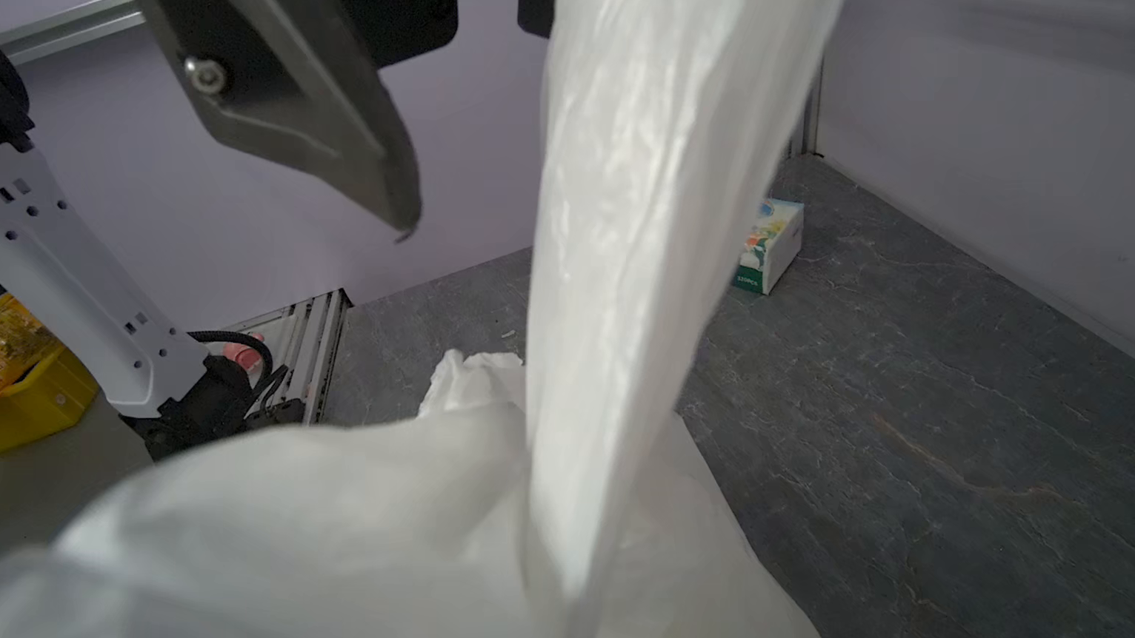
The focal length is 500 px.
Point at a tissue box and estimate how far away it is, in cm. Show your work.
Pixel: (770, 245)
Edge pixels: (754, 292), (790, 200)
Span in the image = √((790 - 754)² + (292 - 200)²) = 99 px
Actual span ≈ 10.1 cm
Distance = focal length × actual span / span in the image = 500 × 10.1 / 99 = 51.0 cm
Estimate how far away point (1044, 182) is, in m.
0.443
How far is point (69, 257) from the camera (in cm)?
32.8
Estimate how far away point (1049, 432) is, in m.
0.361
